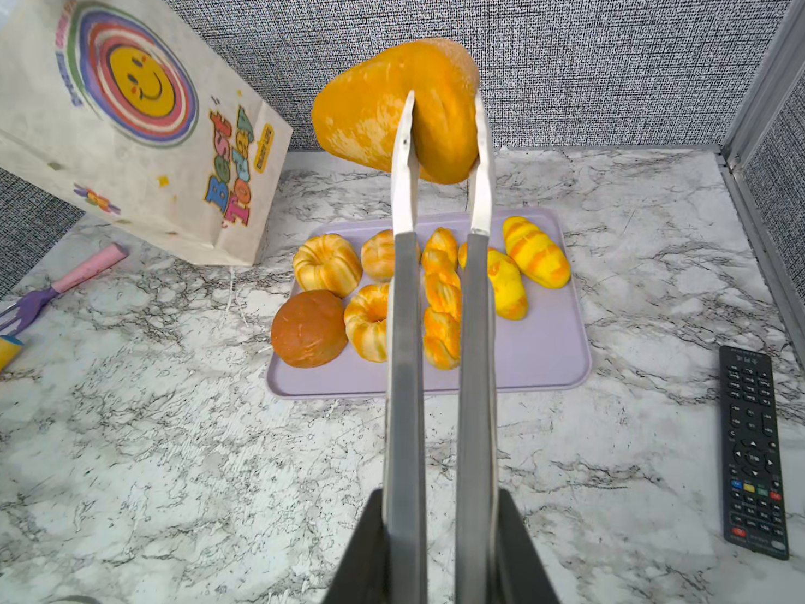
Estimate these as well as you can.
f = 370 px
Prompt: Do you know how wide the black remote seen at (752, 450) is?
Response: I'd put it at 0.050 m.

